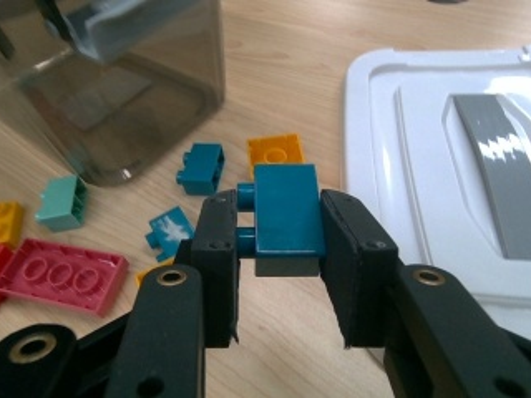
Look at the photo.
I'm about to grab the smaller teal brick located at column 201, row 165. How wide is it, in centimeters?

Just about 2.7 cm.

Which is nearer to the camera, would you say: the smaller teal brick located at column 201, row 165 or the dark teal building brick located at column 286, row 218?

The dark teal building brick, by the look of it.

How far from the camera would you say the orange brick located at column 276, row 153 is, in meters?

I'd say 0.213 m.

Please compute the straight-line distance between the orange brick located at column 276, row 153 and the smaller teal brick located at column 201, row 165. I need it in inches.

Close to 1.8 in.

